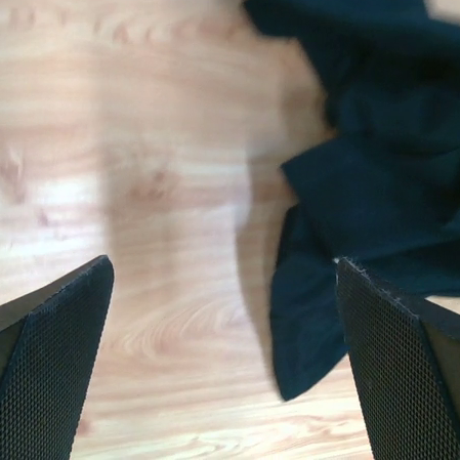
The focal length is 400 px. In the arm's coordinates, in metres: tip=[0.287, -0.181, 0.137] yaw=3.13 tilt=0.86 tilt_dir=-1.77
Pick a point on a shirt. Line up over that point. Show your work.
Shirt: at (424, 153)
Going straight down, the gripper lands at: (183, 241)
Error right in the image ≈ 0.138 m
Error up in the image ≈ 0.058 m
Image right, in the arm's axes = (cos(yaw), sin(yaw)) = (cos(3.13), sin(3.13)) = (-1.000, 0.012)
Image up, in the arm's axes = (-sin(yaw), cos(yaw)) = (-0.012, -1.000)
Move = error right × image right + error up × image up = 0.138 × (-1.000, 0.012) + 0.058 × (-0.012, -1.000) = (-0.139, -0.056) m
Target = tip + move = (0.287, -0.181) + (-0.139, -0.056) = (0.148, -0.237) m
Distance to move = √((-0.139)² + (-0.056)²) = 0.150 m
Lined up before moving (within 0.02 m)? 0.150 ≥ 0.02, so no
